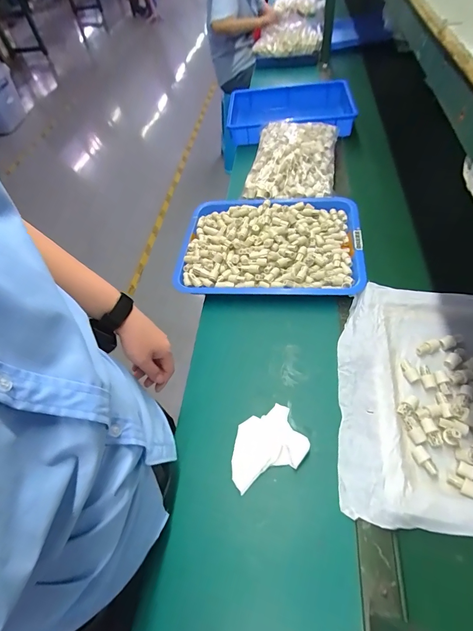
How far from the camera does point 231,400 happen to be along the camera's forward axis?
0.625 metres

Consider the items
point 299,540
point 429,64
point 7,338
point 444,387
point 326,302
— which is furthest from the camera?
point 326,302

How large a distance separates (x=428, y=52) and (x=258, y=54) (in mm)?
1866

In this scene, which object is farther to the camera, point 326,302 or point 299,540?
point 326,302

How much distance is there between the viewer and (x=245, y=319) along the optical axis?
75.0 cm

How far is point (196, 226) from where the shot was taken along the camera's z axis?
0.924 m

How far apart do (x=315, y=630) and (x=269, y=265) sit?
0.635 metres

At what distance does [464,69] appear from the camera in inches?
12.93

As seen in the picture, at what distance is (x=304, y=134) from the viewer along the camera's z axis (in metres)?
1.006

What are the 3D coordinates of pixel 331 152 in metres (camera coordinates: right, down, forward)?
(0.278, -0.476, 1.005)

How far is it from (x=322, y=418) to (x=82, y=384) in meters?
0.449

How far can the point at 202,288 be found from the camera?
0.785 m

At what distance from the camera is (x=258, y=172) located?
3.266 feet

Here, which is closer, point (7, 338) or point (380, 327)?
point (7, 338)

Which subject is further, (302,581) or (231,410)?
(231,410)

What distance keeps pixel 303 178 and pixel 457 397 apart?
2.235 feet

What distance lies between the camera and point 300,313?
0.761 metres

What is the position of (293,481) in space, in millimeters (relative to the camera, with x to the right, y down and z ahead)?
(92, 268, 547)

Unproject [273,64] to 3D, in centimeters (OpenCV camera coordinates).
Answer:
(19.5, -130.0, 178.8)

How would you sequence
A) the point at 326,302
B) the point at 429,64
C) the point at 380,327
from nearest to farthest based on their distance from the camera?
the point at 429,64 → the point at 380,327 → the point at 326,302

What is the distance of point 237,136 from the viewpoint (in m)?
1.328

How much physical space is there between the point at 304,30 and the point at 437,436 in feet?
7.296

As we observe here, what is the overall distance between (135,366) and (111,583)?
0.272 m
